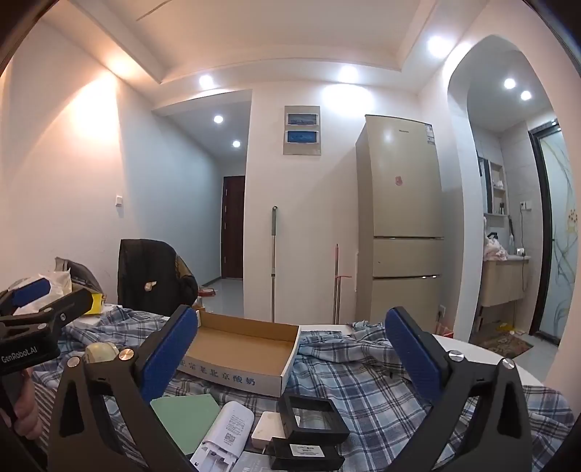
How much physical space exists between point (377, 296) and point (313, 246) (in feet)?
2.227

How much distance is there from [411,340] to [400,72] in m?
2.276

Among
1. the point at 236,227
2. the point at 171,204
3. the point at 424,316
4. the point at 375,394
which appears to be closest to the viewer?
the point at 375,394

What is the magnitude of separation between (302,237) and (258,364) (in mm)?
1474

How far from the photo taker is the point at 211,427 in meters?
0.161

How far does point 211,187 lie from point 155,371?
4296 millimetres

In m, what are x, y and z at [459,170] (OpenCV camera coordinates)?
(1.286, -0.548, 1.261)

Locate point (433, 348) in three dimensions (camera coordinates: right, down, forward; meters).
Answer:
(0.055, 0.040, 0.065)

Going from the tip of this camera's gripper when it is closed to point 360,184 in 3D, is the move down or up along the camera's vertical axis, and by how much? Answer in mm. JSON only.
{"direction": "up", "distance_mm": 473}

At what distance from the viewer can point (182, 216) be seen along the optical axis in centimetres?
296.6

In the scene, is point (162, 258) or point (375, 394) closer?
point (375, 394)

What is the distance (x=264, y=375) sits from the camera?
25.3 cm

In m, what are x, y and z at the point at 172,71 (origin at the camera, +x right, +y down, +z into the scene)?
(-1.151, -1.681, 1.475)

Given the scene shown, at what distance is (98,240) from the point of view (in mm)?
1413

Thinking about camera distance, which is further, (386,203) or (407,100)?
(407,100)

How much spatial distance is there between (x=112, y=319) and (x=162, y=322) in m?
0.144

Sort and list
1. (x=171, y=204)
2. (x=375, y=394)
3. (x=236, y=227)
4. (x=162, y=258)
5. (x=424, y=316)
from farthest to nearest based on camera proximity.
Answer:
(x=236, y=227) → (x=171, y=204) → (x=162, y=258) → (x=424, y=316) → (x=375, y=394)

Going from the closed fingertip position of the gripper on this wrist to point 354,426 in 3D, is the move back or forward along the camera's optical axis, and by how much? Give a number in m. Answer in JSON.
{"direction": "forward", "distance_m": 0.060}

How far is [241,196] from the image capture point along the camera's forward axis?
4.470 meters

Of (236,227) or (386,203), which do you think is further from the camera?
(236,227)

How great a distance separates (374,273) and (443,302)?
32.61 inches

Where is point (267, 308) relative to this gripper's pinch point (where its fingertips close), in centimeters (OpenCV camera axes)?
(-18.2, 51.4, 166.7)

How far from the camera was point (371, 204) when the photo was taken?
51.36 inches

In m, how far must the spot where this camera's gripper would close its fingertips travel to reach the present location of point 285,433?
0.162

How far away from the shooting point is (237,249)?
14.730 feet

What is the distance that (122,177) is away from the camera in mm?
1668

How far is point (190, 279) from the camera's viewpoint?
1.475m
